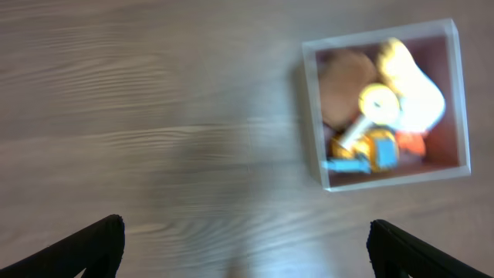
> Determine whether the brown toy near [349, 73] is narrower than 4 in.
Yes.
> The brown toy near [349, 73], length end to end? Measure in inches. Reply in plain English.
I make the brown toy near [349, 73] about 4.1 in.
